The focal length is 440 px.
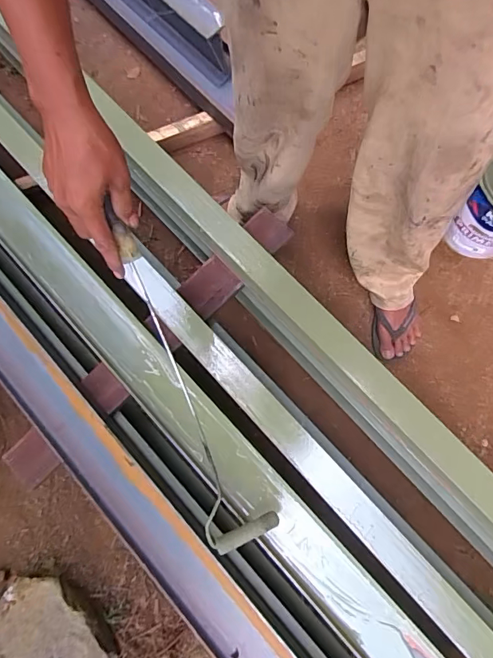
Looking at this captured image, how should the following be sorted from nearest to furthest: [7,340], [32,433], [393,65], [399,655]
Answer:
1. [393,65]
2. [399,655]
3. [32,433]
4. [7,340]

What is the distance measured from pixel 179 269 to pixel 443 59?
0.84 m

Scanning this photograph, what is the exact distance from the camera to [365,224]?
83.7cm

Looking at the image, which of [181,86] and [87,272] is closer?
[87,272]

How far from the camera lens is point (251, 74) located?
0.65m

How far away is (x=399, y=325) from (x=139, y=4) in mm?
1116

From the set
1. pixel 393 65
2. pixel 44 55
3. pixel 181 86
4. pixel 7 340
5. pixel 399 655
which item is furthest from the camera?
pixel 181 86

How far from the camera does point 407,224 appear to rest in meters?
0.69

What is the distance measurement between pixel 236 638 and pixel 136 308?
0.60 metres

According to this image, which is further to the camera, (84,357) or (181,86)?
(181,86)

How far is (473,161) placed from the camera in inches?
21.60

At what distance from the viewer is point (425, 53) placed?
0.47 meters

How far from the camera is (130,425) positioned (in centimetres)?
86.2

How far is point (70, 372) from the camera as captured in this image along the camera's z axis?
84.8cm

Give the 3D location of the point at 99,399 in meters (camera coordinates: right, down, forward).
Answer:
(-0.277, 0.133, 0.836)

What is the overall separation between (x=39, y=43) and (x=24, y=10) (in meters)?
0.03

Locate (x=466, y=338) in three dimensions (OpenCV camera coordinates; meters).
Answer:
(0.542, 0.024, 1.051)

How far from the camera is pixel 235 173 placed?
3.978ft

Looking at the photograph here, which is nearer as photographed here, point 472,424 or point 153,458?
point 153,458

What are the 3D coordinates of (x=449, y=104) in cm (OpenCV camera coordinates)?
(23.7, -26.0, 50.1)

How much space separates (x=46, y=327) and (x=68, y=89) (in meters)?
0.59

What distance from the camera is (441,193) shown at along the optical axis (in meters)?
0.61

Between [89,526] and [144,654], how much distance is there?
299 mm
